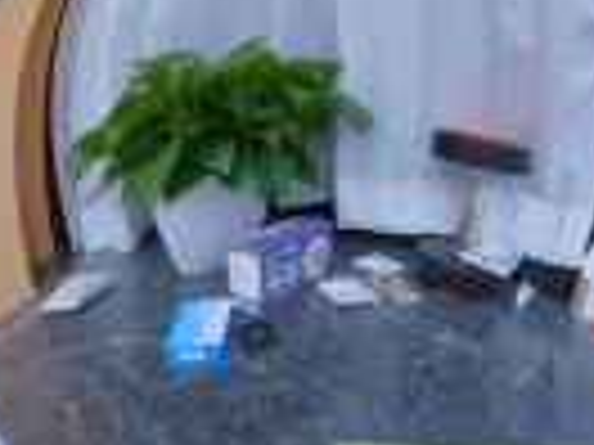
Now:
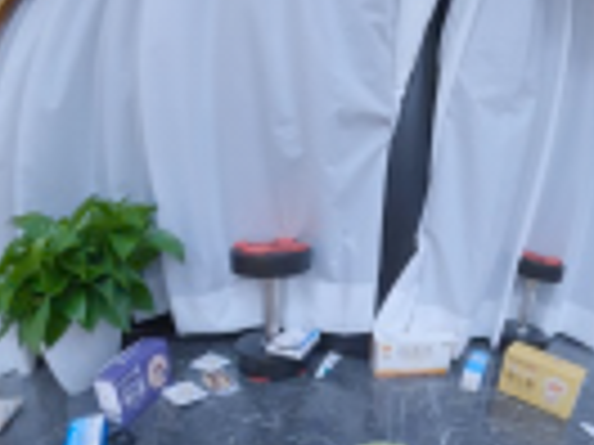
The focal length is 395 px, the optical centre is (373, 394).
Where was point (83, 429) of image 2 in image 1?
[198, 314]
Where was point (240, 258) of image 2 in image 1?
[449, 139]
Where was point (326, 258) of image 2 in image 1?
[544, 170]
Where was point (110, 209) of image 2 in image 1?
[277, 59]
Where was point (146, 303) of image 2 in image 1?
[309, 176]
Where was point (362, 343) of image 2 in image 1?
[567, 280]
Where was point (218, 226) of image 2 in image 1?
[413, 109]
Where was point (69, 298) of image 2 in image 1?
[210, 145]
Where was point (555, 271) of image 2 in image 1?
out of view
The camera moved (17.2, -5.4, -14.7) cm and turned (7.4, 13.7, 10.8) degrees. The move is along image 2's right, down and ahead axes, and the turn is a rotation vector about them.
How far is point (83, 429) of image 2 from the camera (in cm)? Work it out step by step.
Match in image 1: (198, 314)
Lens distortion: too large to triangulate
Estimated depth ≈ 54.0 cm
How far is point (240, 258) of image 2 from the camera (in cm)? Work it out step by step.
Match in image 1: (449, 139)
Lens distortion: too large to triangulate
Estimated depth ≈ 67.1 cm
